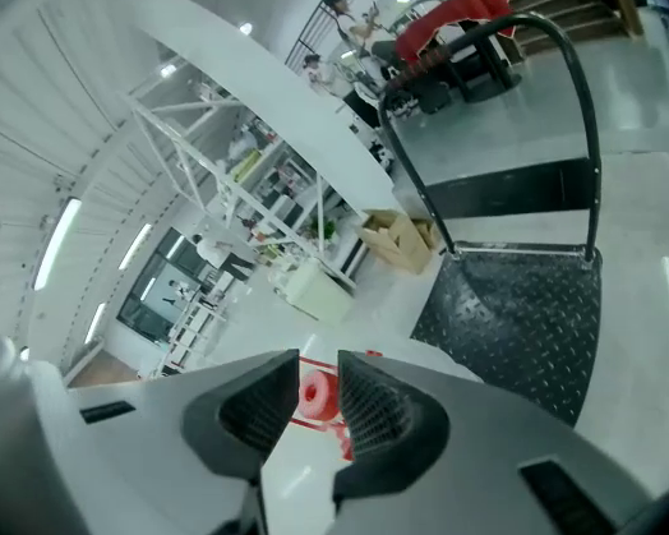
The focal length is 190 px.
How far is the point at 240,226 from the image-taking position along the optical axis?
17.937 feet

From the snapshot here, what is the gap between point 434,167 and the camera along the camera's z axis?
1.067m

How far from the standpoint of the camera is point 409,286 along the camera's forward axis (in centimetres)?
109.4

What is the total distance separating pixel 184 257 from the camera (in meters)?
4.890

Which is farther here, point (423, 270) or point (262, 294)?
point (262, 294)

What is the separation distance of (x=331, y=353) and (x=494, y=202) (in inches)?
46.61

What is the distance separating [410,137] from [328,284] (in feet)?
5.388

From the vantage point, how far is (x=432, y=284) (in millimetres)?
992

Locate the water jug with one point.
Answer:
(321, 399)

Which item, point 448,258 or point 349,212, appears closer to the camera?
point 448,258

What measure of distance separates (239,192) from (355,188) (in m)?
0.703

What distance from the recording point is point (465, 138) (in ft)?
3.241

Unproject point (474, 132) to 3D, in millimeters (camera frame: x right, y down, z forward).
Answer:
(920, -854, 947)

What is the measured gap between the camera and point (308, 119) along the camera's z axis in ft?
2.992

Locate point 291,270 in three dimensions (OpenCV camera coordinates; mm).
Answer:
(-386, 25, 1714)

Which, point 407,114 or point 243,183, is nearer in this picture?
point 243,183

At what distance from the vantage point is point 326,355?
49.56 inches

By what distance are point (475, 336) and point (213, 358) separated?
3.812 meters
